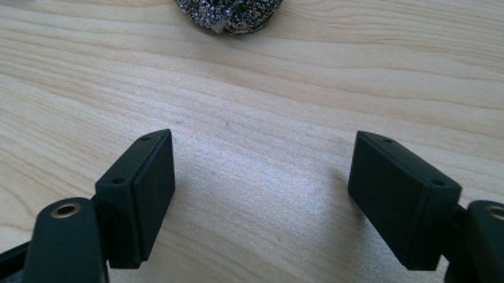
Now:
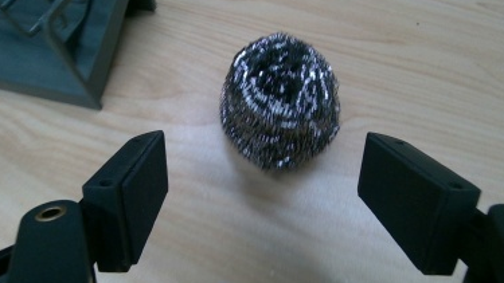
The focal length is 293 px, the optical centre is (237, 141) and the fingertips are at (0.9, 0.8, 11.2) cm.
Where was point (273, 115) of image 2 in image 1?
out of view
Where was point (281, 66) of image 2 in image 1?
out of view
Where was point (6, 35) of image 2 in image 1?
out of view
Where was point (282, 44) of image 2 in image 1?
out of view
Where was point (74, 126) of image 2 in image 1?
[6, 13]
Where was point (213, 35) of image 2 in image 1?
out of view
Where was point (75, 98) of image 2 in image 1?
out of view
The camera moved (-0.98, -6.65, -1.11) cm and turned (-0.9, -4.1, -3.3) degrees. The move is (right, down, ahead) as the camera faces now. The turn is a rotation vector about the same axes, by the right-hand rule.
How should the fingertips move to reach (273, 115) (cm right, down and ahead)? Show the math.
In image 1: out of view, so can't triangulate
Estimated depth ~ 11.5 cm
Right of the camera = (x - centre x) * depth / focal length = (273 - 237) * 11.5 / 293 = 1.4 cm
Down from the camera = (y - centre y) * depth / focal length = (115 - 141) * 11.5 / 293 = -1.0 cm
Offset = (right, down, depth) - fingertips = (1.4, -1.0, 11.5) - (0.9, 0.8, 11.2) = (0.5, -1.8, 0.3) cm
Between the fingers? maybe
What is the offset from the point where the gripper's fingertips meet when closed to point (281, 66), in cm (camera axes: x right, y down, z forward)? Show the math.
In image 1: out of view, so can't triangulate
Estimated depth ~ 12.4 cm
Right of the camera = (x - centre x) * depth / focal length = (281 - 237) * 12.4 / 293 = 1.9 cm
Down from the camera = (y - centre y) * depth / focal length = (66 - 141) * 12.4 / 293 = -3.2 cm
Offset = (right, down, depth) - fingertips = (1.9, -3.2, 12.4) - (0.9, 0.8, 11.2) = (1.0, -4.0, 1.2) cm
Between the fingers? no
